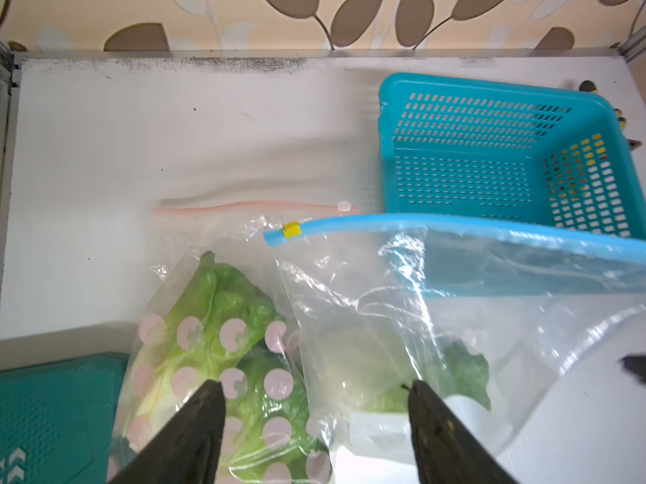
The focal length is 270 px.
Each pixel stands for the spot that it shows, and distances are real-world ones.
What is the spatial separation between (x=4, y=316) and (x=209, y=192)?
267mm

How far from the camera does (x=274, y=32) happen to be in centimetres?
43.6

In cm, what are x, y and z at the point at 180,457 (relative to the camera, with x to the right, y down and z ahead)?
(-3.6, 5.1, 6.7)

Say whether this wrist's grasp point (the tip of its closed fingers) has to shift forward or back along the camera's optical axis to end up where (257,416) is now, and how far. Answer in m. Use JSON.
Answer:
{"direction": "forward", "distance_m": 0.143}

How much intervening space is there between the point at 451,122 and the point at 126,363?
50.5 cm

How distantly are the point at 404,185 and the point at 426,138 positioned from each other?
0.077 meters

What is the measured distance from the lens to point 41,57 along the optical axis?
0.381 meters

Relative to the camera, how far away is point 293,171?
403 mm

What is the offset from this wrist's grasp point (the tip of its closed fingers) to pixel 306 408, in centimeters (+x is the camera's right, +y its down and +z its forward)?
(-1.3, 9.3, 15.1)

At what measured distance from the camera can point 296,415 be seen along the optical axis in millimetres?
244

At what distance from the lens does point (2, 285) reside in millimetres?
310

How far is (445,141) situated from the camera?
434mm

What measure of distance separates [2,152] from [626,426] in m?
0.940

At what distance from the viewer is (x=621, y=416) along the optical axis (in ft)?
1.322

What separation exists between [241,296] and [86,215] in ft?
0.848

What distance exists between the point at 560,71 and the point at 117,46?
0.805 meters

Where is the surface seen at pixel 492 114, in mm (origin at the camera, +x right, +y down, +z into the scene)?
(245, -173, 397)

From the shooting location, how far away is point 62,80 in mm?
378

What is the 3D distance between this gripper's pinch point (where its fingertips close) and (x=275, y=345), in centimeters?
15.6

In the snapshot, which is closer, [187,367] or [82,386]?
[187,367]

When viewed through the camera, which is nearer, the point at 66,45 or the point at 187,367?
the point at 187,367

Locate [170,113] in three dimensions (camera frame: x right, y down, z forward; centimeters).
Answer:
(-22.7, -17.8, 39.2)

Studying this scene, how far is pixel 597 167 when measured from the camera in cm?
40.0

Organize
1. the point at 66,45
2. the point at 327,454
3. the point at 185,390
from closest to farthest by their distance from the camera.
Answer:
1. the point at 185,390
2. the point at 327,454
3. the point at 66,45

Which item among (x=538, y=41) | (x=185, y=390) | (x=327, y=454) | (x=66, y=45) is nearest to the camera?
(x=185, y=390)

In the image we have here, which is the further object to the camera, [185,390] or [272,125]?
[272,125]

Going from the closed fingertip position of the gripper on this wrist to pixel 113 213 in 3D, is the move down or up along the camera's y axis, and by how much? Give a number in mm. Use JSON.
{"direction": "up", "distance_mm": 85}
